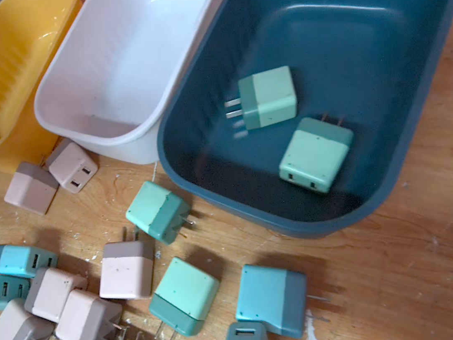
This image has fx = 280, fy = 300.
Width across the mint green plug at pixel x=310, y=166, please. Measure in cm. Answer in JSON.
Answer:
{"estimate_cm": 4.1}
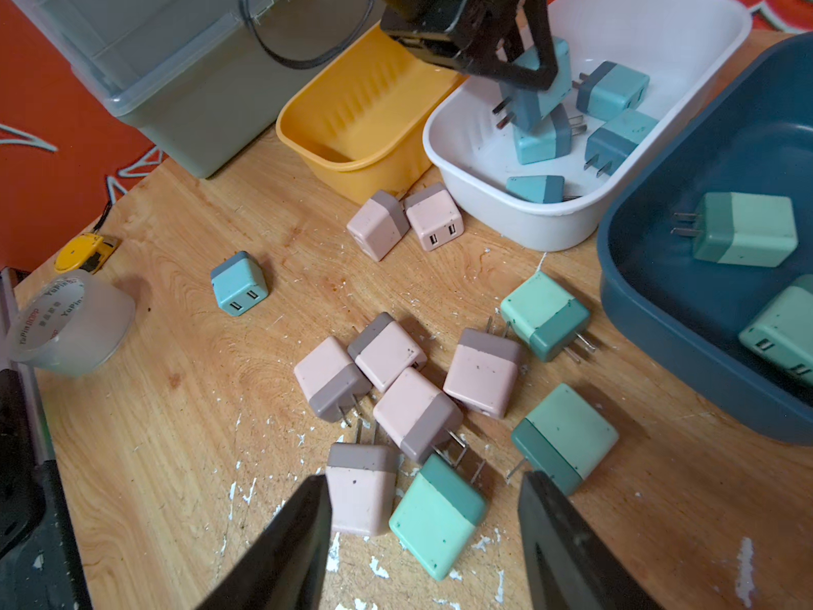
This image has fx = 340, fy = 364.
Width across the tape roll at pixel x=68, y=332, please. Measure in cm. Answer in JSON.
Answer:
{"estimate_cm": 10.8}
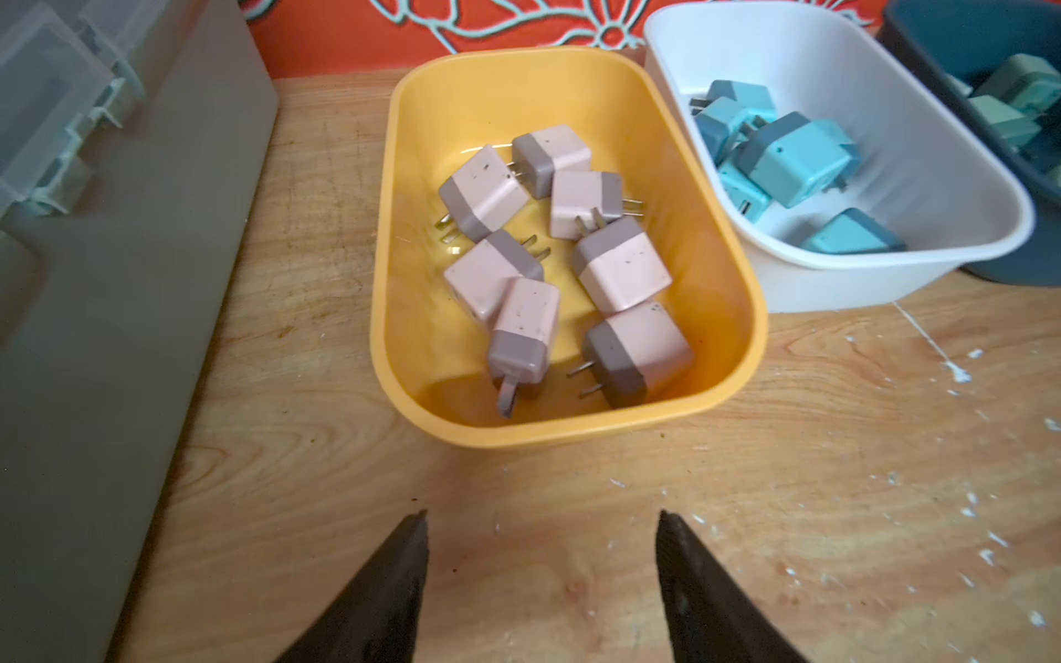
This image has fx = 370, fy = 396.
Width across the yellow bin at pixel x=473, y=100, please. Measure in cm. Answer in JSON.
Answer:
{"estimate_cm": 16.2}
